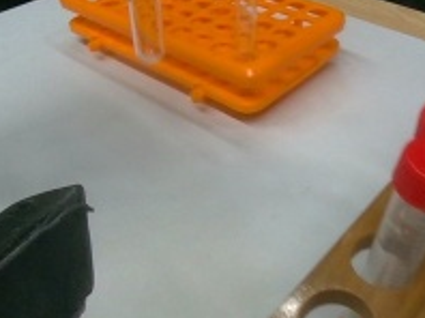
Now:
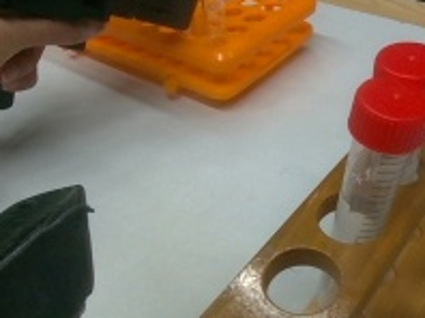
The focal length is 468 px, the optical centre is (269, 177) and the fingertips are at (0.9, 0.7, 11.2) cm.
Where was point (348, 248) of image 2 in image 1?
[382, 292]
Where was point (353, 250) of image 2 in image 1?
[386, 295]
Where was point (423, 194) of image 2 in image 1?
out of view
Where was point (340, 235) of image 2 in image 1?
[373, 278]
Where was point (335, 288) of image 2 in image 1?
out of view
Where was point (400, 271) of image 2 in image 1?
out of view
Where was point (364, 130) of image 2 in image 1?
[409, 188]
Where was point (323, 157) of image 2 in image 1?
[346, 177]
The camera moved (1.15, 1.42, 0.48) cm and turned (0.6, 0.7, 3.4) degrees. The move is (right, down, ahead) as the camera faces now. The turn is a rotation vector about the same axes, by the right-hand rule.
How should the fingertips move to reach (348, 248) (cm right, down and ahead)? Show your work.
Match in image 1: (382, 292)
Lens distortion: small
With the camera's turn undone = (382, 292) rotated by (-0.6, -0.7, -3.4) degrees = (383, 290)
Disparity in y = 290 − 248 = 42 px
Pixels from centre = 290 − 177 = 113 px
Depth = (focal length × move down − pixels from centre × move ahead) / disparity = (468 × 1.42 − 113 × 0.48) / 42 = (664.56 − 54.24) / 42 = 610.32 / 42 = 14.5 cm
Right of the camera = (x − centre x) × depth / focal length = (348 − 269) × 14.5 / 468 = 2.4 cm
Down from the camera = (y − centre y) × depth / focal length = (248 − 177) × 14.5 / 468 = 2.2 cm
From the fingertips = (right, down, depth) − fingertips = (2.4, 2.2, 14.5) − (0.9, 0.7, 11.2) = (1.5, 1.5, 3.3) cm
If I closed now, would that point be between the fingertips? no
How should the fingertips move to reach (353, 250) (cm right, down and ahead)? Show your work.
Match in image 1: (386, 295)
Lens distortion: small
With the camera's turn undone = (386, 295) rotated by (-0.6, -0.7, -3.4) degrees = (387, 293)
Disparity in y = 293 − 250 = 43 px
Pixels from centre = 293 − 177 = 116 px
Depth = (focal length × move down − pixels from centre × move ahead) / disparity = (468 × 1.42 − 116 × 0.48) / 43 = (664.56 − 55.68) / 43 = 608.88 / 43 = 14.2 cm
Right of the camera = (x − centre x) × depth / focal length = (353 − 269) × 14.2 / 468 = 2.5 cm
Down from the camera = (y − centre y) × depth / focal length = (250 − 177) × 14.2 / 468 = 2.2 cm
From the fingertips = (right, down, depth) − fingertips = (2.5, 2.2, 14.2) − (0.9, 0.7, 11.2) = (1.6, 1.5, 3.0) cm
If I closed now, would that point be between the fingertips? no
